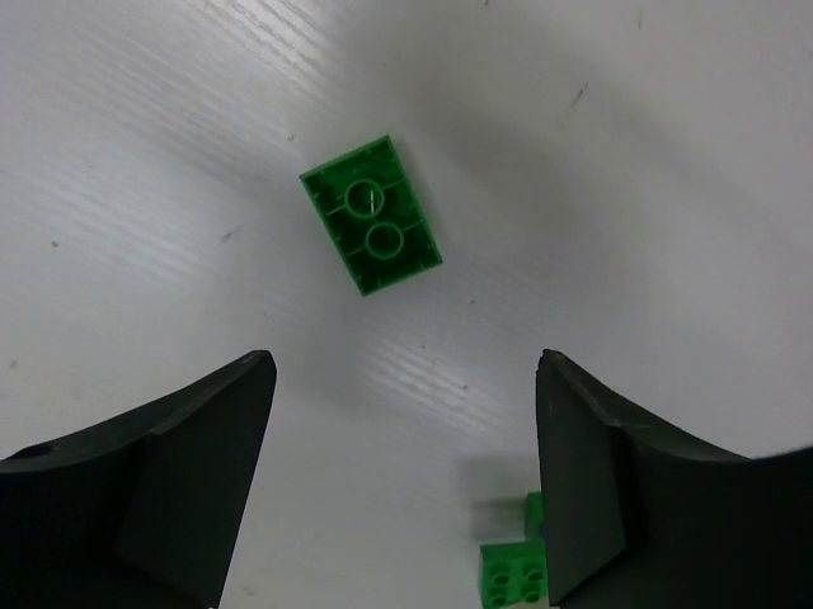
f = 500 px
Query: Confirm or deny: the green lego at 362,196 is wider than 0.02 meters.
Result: yes
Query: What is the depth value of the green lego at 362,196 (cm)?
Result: 16.7 centimeters
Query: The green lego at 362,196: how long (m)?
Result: 0.047 meters
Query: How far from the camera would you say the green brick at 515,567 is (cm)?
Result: 22.9 centimeters
